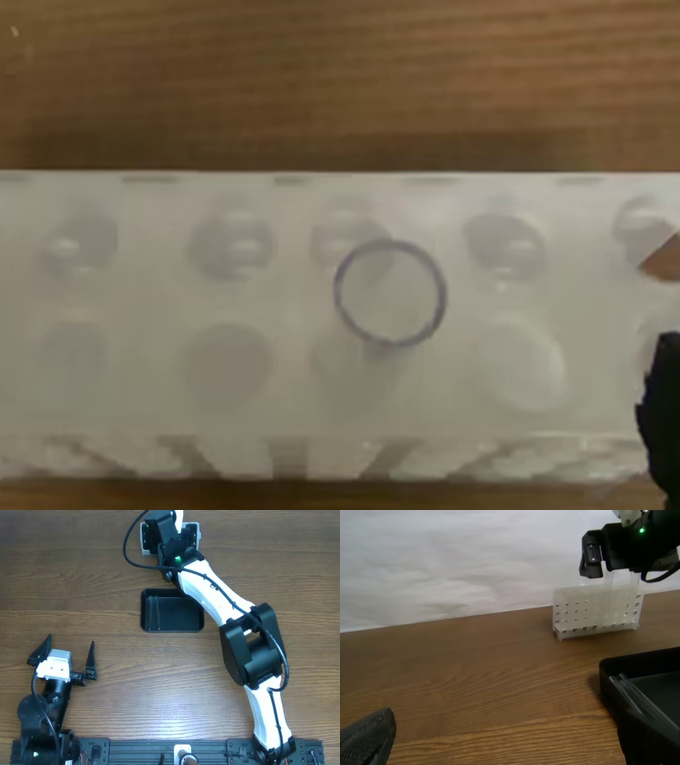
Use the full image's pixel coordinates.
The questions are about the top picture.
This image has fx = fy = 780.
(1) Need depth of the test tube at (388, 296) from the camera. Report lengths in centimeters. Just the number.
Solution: 15.8
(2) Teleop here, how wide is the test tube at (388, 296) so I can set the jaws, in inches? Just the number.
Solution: 0.7
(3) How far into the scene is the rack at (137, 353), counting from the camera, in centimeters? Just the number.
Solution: 15.5
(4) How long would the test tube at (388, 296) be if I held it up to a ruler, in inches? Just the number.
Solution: 1.3
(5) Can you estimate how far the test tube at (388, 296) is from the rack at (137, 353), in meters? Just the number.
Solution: 0.052
